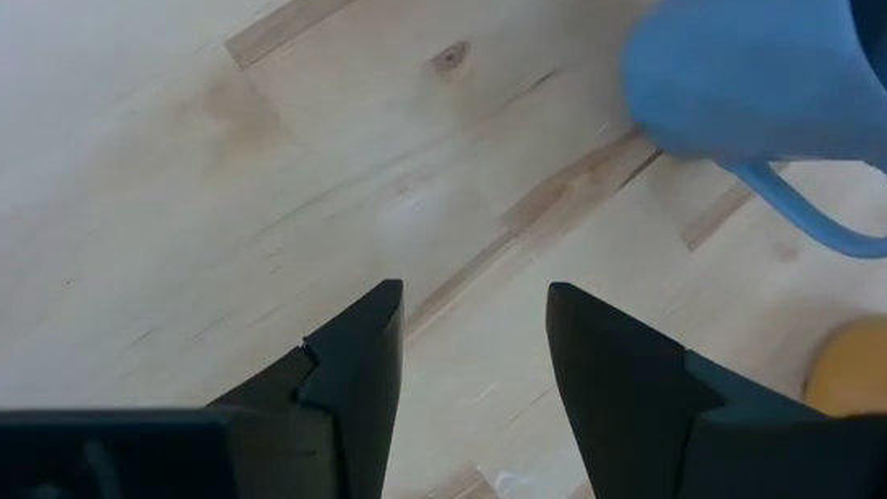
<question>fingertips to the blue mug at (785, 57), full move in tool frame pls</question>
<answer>Right by 0.093 meters / up by 0.046 meters / forward by 0.062 meters</answer>
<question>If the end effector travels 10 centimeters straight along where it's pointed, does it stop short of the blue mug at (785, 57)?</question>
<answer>No</answer>
